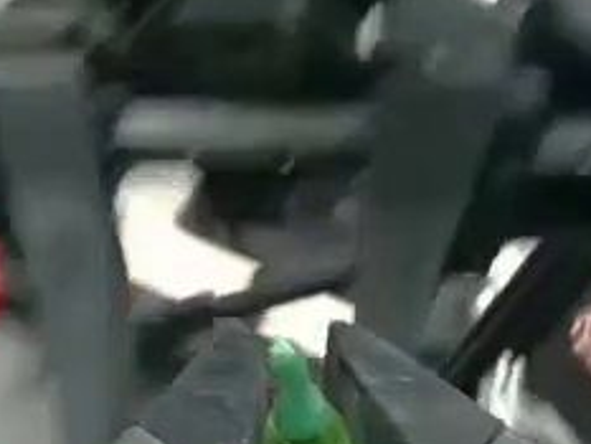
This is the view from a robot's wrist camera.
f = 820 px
<question>From where this photo was taken, how far away is the stem at (x=295, y=402) (centimetres)? A rough figure will do.</question>
<answer>Around 9 centimeters</answer>
<question>How far away from the viewer does the spot at pixel (x=386, y=206) sit (centimetres)? A rough figure will do.</question>
<answer>Around 14 centimeters</answer>
<question>Given the spot at pixel (x=34, y=237) and the spot at pixel (x=257, y=437), return the one closer to the camera.</question>
<answer>The spot at pixel (x=257, y=437)</answer>
